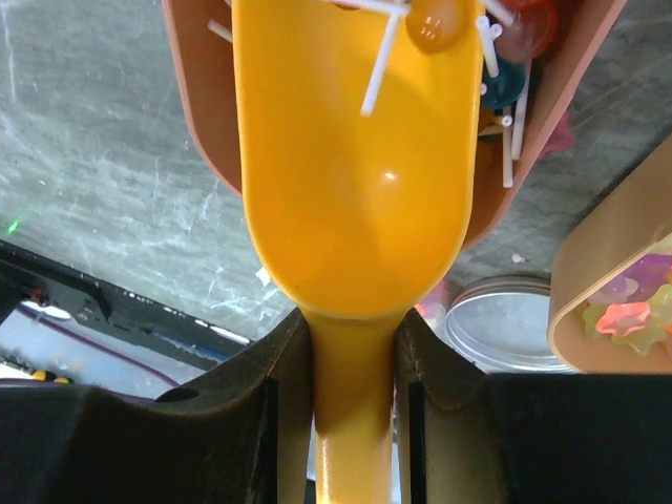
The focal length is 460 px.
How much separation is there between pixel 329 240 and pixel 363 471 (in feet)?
0.23

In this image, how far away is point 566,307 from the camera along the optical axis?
6.08 inches

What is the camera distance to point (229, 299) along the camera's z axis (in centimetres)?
34.6

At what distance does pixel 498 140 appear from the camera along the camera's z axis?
138 millimetres

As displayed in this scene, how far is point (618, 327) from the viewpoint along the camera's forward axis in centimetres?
18.2

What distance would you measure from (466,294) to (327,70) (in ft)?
0.51

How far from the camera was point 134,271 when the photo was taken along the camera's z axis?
0.36 metres

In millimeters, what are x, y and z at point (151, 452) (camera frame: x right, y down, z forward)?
(-18, 20, 47)

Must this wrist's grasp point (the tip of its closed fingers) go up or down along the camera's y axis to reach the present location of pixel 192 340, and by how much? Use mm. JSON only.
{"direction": "down", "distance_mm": 64}

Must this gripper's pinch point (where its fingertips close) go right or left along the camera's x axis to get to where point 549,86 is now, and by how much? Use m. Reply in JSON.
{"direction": "right", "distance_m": 0.047}

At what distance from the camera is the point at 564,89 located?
101 millimetres

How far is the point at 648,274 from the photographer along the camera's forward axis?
0.17m

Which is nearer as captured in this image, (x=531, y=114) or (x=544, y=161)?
(x=531, y=114)

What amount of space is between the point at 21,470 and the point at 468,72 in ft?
0.33

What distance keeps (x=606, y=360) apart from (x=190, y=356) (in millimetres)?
384

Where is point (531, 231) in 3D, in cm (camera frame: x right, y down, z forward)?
(8.5, -0.9, 19.1)

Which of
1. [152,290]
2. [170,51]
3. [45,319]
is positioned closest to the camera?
[170,51]

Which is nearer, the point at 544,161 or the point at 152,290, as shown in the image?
the point at 544,161

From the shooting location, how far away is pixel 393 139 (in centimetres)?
11.6

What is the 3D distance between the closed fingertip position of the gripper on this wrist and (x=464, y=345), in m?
0.16

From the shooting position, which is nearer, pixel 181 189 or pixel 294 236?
pixel 294 236

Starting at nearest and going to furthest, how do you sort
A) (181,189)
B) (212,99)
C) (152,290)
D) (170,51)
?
1. (212,99)
2. (170,51)
3. (181,189)
4. (152,290)

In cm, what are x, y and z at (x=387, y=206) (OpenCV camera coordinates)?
(1.4, -1.2, 12.1)

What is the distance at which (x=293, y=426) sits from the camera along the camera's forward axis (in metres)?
0.10

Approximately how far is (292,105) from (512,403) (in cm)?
9.8

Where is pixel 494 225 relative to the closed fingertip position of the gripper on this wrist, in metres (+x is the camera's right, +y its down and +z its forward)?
(0.041, -0.026, -0.012)

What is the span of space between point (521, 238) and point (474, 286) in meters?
0.04
